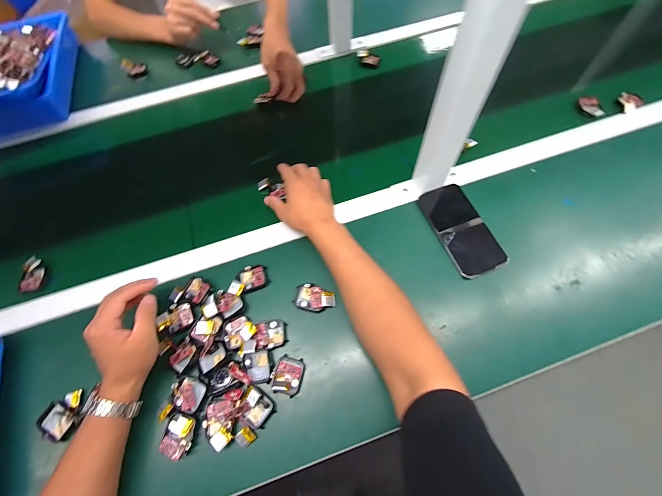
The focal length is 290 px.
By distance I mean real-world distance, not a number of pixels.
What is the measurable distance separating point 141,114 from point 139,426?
0.63m

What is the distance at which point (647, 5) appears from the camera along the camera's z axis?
0.84 m

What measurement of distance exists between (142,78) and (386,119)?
0.62 metres

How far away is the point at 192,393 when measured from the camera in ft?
1.25

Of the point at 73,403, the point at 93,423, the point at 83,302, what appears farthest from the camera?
the point at 83,302

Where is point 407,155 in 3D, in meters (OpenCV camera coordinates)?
(0.141, -0.171, 0.540)

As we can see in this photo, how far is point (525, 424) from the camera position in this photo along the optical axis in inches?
34.40

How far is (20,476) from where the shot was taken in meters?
0.35

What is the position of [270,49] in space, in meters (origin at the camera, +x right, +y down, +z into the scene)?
(-0.121, -0.396, 0.582)

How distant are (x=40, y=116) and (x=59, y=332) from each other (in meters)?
0.51

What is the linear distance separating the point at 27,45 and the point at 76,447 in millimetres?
788

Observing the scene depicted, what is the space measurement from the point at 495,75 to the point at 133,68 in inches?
30.18

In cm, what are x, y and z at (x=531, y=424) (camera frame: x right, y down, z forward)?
(59.3, 52.2, 86.4)

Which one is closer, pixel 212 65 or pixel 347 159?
pixel 347 159

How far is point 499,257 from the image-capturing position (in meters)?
0.44

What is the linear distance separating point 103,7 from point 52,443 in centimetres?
89.3

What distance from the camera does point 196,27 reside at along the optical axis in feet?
2.14

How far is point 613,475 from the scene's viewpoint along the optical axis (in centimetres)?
71.8

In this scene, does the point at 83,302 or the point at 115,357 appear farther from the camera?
the point at 83,302

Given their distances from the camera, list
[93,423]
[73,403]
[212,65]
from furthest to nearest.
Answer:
[212,65] > [73,403] > [93,423]

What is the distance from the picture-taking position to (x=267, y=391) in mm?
382

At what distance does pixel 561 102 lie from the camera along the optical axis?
574mm
